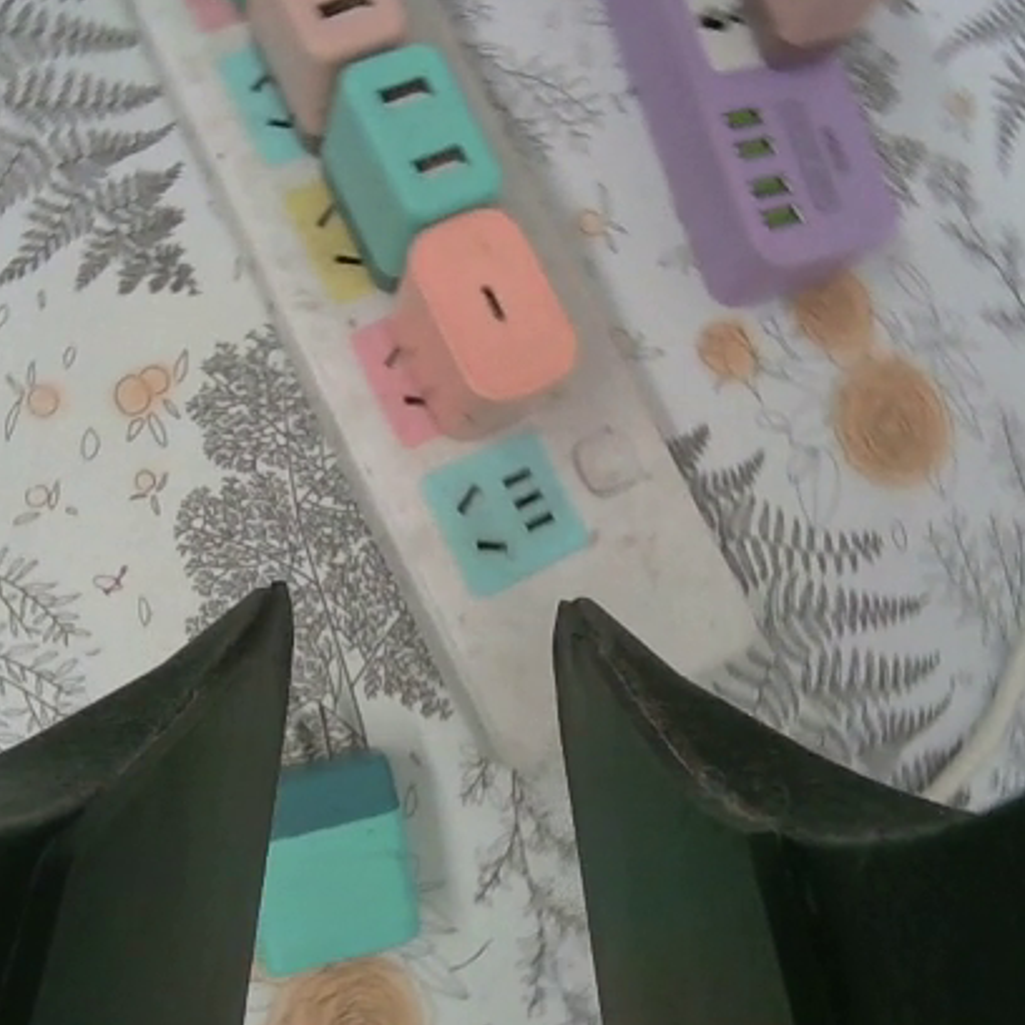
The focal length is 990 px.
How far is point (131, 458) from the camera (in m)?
0.273
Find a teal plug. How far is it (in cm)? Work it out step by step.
Location: (340, 885)
Opposite edges: (311, 764), (343, 957)
Size in pixels = √((343 − 311)² + (957 − 764)²) = 196 px
Physical size ≈ 4.6 cm
Distance = focal length × physical size ÷ size in pixels = 990 × 4.6 ÷ 196 = 23.2 cm
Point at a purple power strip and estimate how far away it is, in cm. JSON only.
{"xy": [770, 162], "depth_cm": 28.3}
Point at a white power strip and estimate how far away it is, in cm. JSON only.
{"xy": [624, 543], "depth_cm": 25.7}
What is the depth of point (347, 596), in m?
0.275
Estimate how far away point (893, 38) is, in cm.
33.4
